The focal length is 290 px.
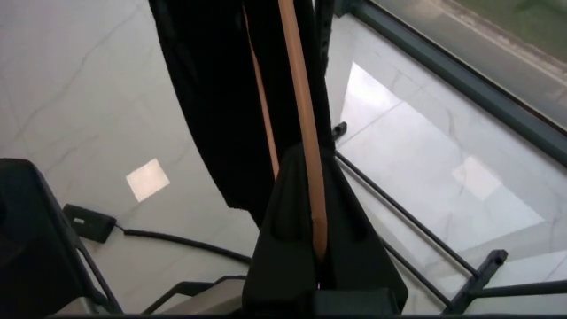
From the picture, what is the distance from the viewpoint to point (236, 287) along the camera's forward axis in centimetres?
73.7

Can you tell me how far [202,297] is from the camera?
74.0cm

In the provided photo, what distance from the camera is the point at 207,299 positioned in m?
0.736

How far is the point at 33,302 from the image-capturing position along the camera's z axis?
0.927 feet
